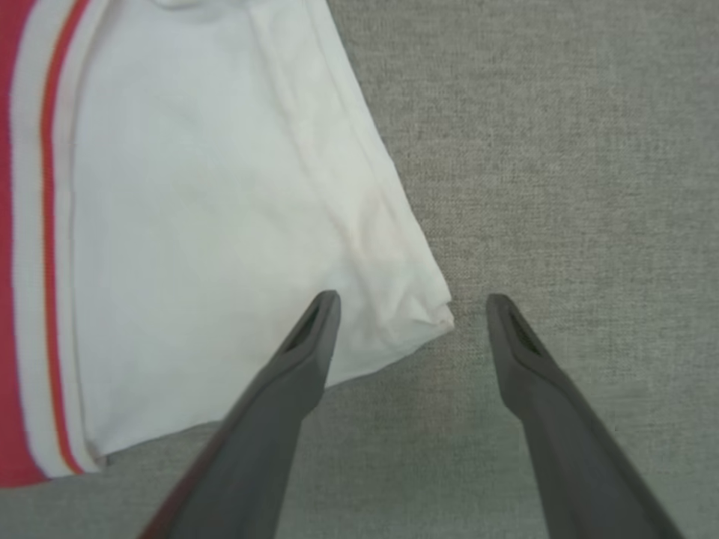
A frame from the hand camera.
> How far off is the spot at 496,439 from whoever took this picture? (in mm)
114
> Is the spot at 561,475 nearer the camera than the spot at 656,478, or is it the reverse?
spot at 561,475
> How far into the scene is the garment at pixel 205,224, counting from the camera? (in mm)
110
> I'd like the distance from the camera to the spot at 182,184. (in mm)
109
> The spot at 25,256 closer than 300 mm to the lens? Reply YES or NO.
YES
